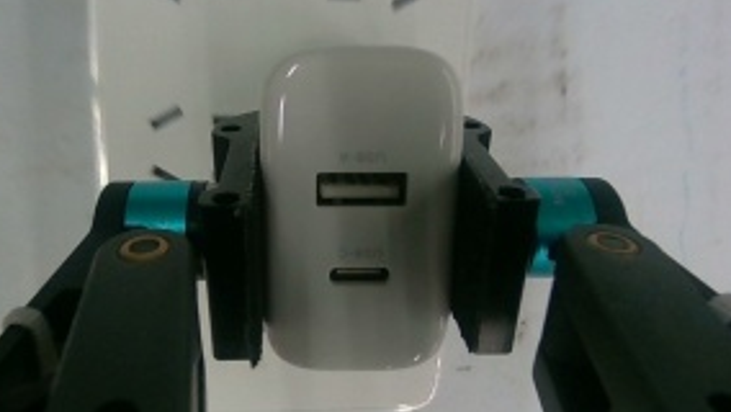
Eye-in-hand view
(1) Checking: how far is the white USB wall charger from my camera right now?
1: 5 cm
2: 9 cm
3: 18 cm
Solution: 2
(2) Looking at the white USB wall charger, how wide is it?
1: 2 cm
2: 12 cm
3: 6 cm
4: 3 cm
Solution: 4
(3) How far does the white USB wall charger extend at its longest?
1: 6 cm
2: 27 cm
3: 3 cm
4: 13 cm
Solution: 1
